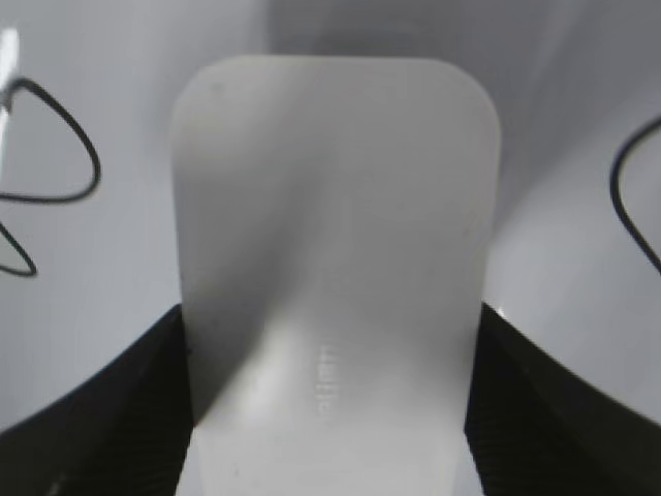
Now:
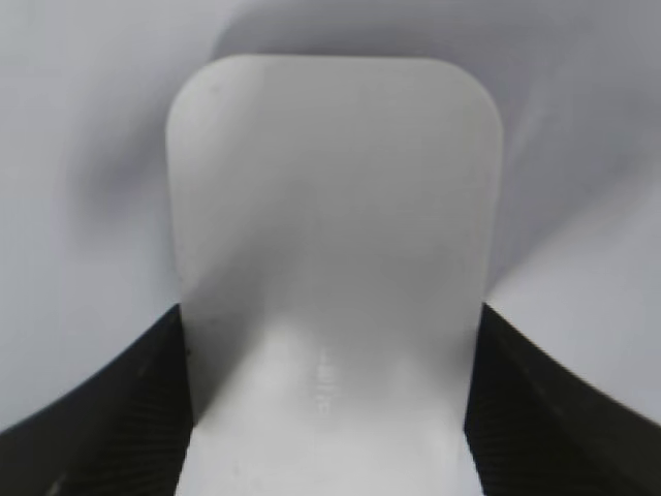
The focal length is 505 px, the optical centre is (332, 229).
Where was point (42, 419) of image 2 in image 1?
on the gripper
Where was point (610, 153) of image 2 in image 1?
[478, 20]
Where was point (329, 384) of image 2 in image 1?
moved
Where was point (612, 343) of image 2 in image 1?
[511, 223]
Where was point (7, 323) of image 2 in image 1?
out of view
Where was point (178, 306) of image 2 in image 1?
on the gripper
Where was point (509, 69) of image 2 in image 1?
out of view
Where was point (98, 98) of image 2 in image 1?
out of view
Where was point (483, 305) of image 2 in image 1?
on the gripper
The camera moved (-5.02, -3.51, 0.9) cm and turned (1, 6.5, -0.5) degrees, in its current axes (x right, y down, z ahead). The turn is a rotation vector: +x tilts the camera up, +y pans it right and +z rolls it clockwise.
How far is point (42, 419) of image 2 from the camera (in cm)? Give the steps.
In image 1: it moves with the camera, so can't triangulate
Depth by eye ≈ 7.4 cm
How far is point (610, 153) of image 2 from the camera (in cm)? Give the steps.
In image 1: (478, 20)
Lens distortion: small
Corrected for the turn = (478, 20) rotated by (-1, -6.5, 0.5) degrees = (419, 36)
Disparity in x = 419 − 610 = -191 px
Pixels from centre = 419 − 332 = 87 px
Depth = (focal length × move right − pixels from centre × move ahead) / disparity = (505 × (-5.02) − 87 × 0.9) / (-191) = (-2535.1 − 78.3) / (-191) = -2613.4 / (-191) = 13.7 cm
